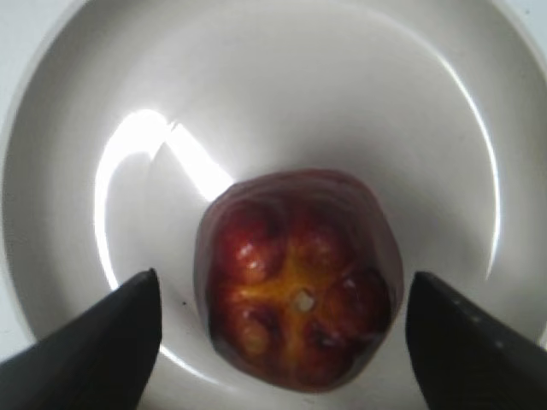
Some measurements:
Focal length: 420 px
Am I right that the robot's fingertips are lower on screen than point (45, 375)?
no

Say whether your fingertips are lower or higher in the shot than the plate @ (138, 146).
lower

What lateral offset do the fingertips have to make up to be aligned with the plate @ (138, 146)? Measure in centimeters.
5.8 left

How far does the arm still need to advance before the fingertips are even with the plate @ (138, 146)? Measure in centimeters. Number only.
6.7

